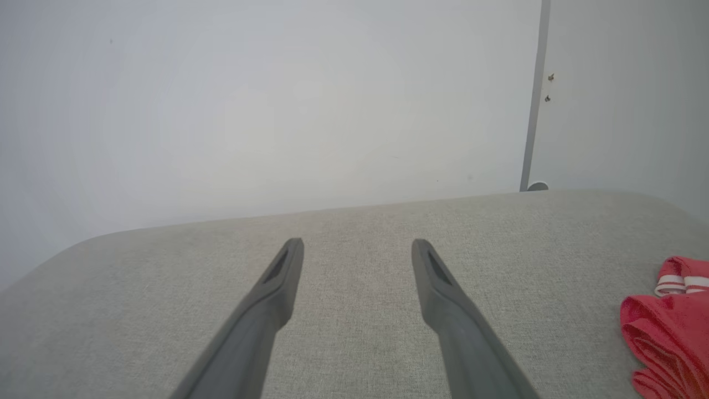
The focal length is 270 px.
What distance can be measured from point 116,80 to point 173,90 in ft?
0.376

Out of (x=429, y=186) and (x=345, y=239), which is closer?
(x=345, y=239)

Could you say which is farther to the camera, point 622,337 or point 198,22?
point 198,22

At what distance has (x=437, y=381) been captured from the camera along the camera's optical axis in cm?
18.9

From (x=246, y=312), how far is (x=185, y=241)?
43.5 cm

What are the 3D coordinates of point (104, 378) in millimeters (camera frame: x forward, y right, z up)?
(236, -229, -163)

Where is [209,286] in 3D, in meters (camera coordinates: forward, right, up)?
(0.313, -0.168, -0.100)

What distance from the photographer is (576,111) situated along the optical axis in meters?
0.502

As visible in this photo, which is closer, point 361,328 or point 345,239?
point 361,328

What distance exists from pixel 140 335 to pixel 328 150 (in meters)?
0.408

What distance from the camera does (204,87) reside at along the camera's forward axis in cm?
50.6

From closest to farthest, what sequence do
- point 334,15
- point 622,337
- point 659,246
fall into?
point 622,337 → point 659,246 → point 334,15

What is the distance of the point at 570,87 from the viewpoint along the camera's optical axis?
1.585 ft

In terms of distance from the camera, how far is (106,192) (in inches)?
24.71

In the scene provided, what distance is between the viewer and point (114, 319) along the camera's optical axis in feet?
0.977

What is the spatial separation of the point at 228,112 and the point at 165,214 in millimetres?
318

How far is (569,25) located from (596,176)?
1.024 feet

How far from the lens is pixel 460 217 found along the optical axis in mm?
356

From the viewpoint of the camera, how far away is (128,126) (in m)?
0.547

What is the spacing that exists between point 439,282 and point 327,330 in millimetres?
185

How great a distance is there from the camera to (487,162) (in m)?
0.551

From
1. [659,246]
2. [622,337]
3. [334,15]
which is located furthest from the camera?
[334,15]

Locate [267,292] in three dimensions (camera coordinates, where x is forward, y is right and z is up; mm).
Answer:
(78, -25, -27)
